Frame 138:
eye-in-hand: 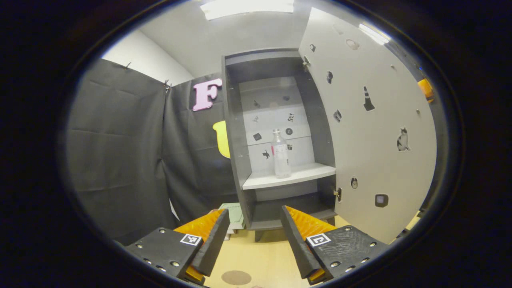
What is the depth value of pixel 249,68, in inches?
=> approximately 21.7 inches
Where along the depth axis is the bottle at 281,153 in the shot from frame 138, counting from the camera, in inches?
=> approximately 18.5 inches
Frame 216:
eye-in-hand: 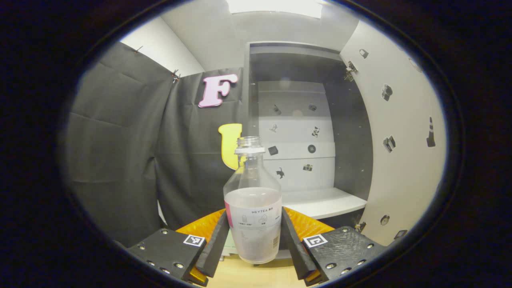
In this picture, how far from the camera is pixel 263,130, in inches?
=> approximately 23.7 inches
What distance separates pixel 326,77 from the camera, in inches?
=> approximately 19.3 inches
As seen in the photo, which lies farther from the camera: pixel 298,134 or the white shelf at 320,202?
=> pixel 298,134
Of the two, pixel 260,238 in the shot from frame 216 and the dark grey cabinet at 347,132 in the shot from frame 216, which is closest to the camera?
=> pixel 260,238 in the shot from frame 216
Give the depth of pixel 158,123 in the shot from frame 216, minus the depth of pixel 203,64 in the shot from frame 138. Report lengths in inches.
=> -49.1 inches
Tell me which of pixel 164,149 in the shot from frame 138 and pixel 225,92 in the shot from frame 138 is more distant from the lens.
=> pixel 164,149 in the shot from frame 138
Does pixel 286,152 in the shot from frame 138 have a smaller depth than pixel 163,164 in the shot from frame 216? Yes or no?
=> yes
